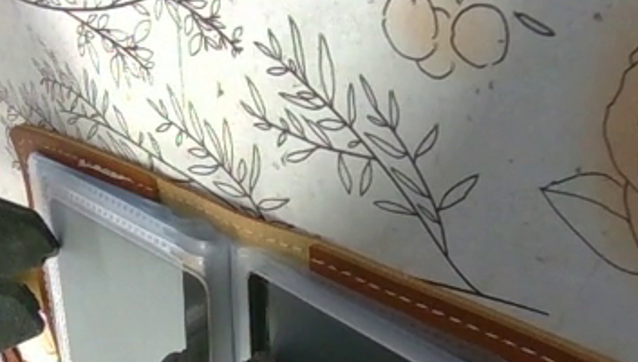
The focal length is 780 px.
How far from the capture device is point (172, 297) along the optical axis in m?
0.164

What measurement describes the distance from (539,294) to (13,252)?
4.66 inches

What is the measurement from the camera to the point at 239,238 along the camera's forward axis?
151 mm

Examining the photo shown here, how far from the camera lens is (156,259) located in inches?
6.44

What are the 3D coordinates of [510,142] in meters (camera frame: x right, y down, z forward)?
(0.024, -0.005, 0.106)

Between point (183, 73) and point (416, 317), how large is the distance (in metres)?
0.062

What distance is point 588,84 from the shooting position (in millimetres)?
97

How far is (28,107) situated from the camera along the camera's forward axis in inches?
7.63

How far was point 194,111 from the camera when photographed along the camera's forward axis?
14.9 cm

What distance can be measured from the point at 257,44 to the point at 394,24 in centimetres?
2.8

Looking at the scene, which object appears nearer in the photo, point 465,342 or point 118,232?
point 465,342

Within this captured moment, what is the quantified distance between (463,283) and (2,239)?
10.7 cm

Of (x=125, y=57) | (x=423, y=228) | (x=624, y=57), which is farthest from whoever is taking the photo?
(x=125, y=57)

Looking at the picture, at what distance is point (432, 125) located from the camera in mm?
114

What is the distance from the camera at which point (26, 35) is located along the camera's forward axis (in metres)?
0.183

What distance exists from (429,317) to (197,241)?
0.051 meters

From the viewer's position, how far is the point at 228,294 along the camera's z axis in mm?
157

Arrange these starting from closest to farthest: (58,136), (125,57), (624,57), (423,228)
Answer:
1. (624,57)
2. (423,228)
3. (125,57)
4. (58,136)

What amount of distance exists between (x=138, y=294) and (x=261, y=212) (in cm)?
4.6

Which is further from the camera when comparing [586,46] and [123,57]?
[123,57]

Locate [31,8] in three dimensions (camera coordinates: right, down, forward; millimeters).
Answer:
(-66, -39, 177)

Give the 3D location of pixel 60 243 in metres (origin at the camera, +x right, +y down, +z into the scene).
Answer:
(-0.066, 0.016, 0.191)
